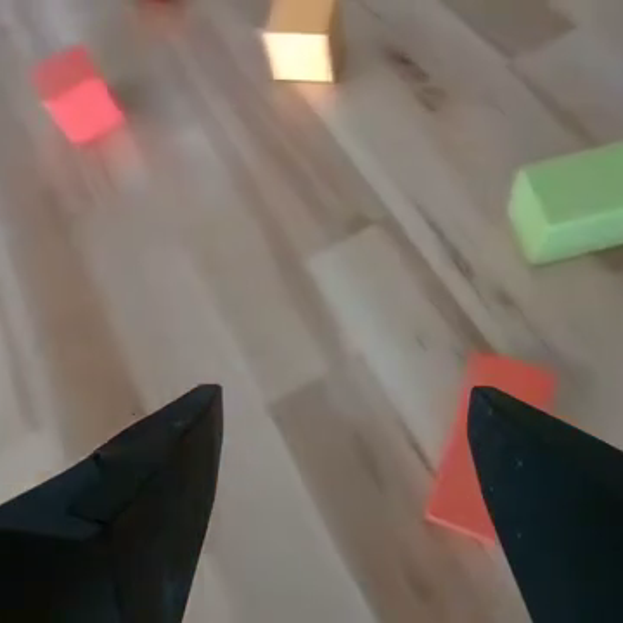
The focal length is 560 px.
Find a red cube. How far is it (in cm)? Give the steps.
Pixel: (77, 96)
Edge pixels: (49, 111), (105, 80)
Apparent size = sqrt((105 - 49)^2 + (111 - 80)^2) = 64 px
Actual size: about 3.2 cm
Distance from the camera = focal length * actual size / apparent size = 560 * 3.2 / 64 = 28.0 cm
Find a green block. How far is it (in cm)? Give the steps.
Pixel: (608, 194)
Edge pixels: (598, 148), (620, 244)
Apparent size = sqrt((620 - 598)^2 + (244 - 148)^2) = 98 px
Actual size: about 3.8 cm
Distance from the camera = focal length * actual size / apparent size = 560 * 3.8 / 98 = 21.7 cm
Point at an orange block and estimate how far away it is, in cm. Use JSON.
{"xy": [300, 44], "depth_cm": 26.6}
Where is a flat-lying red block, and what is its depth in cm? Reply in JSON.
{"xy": [459, 483], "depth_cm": 18.6}
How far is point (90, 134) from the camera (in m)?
0.292
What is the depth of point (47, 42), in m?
0.333
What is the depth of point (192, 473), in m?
0.084
